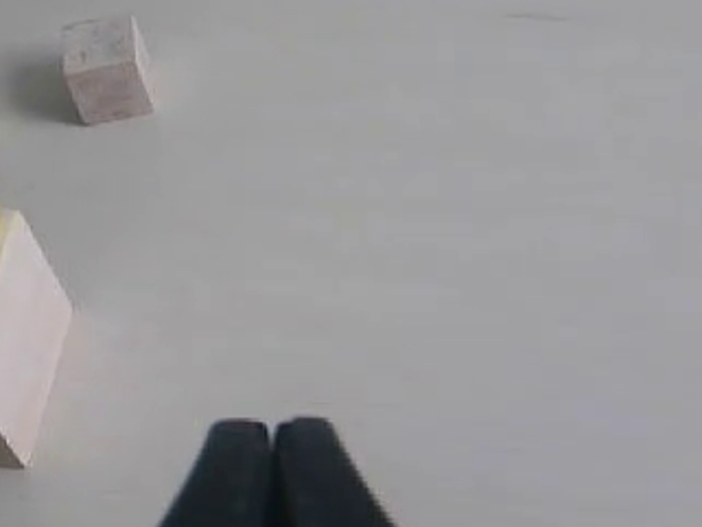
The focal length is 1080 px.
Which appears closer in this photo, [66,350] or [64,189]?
[66,350]

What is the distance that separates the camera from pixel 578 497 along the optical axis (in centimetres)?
42.9

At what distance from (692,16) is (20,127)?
0.362 meters

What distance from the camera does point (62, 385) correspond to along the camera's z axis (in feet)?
1.580

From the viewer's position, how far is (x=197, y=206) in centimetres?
53.4

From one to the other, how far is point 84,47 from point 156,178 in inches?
3.24

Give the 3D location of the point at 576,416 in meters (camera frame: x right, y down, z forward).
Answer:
(0.090, 0.061, 0.448)

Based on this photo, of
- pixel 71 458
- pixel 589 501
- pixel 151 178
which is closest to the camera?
pixel 589 501

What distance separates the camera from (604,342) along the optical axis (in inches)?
18.37

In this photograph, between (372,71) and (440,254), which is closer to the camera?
(440,254)

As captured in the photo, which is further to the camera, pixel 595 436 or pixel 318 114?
pixel 318 114

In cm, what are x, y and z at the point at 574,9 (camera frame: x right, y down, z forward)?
(11.9, -13.6, 58.4)

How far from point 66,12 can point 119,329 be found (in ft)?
0.788

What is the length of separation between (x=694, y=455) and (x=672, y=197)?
0.127 metres

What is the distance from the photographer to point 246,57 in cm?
59.3

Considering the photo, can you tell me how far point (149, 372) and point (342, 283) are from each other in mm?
96

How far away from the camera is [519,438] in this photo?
1.460ft

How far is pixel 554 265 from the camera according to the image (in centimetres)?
49.1

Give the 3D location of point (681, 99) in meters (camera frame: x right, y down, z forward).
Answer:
(0.160, -0.080, 0.539)

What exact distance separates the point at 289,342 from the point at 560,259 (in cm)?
12.7

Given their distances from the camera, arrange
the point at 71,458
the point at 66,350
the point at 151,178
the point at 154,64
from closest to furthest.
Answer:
the point at 71,458
the point at 66,350
the point at 151,178
the point at 154,64

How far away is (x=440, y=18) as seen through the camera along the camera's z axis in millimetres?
593

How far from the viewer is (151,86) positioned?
1.900 feet
